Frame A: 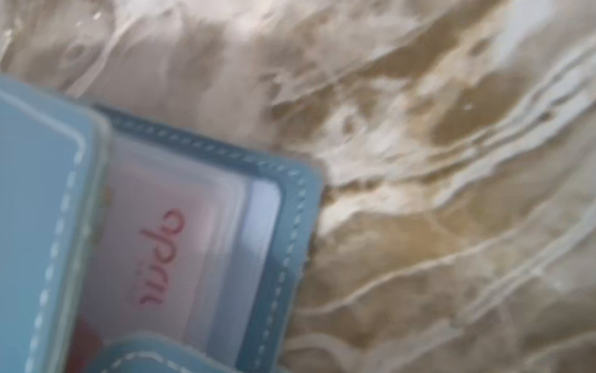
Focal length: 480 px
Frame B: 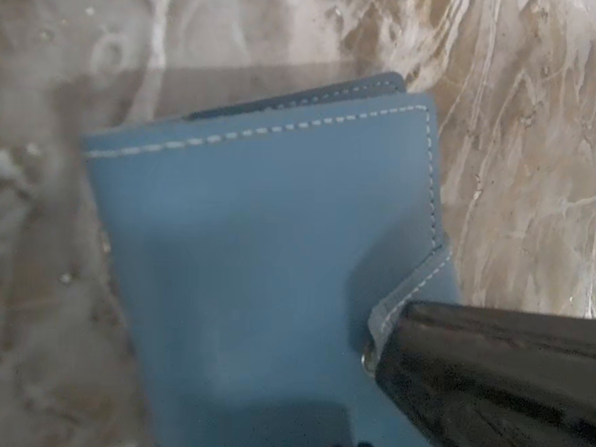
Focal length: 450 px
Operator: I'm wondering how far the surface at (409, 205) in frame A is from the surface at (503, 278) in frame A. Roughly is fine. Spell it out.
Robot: one inch
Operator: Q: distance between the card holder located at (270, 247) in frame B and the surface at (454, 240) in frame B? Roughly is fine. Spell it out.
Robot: three inches
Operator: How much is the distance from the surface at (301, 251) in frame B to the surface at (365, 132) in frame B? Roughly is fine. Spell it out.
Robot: one inch
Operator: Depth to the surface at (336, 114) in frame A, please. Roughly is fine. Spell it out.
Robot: four inches
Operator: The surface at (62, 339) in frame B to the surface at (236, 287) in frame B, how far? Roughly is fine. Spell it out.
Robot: one inch
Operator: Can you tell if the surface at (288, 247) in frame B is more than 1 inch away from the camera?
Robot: yes
